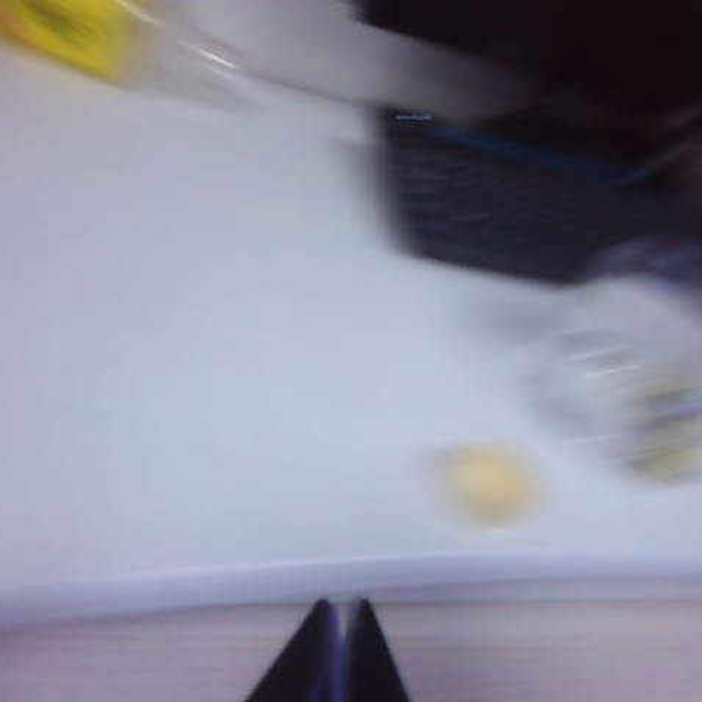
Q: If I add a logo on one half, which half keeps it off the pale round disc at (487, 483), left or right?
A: left
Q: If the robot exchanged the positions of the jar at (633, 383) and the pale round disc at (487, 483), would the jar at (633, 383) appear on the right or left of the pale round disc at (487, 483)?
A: left
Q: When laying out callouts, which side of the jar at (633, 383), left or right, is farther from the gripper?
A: right
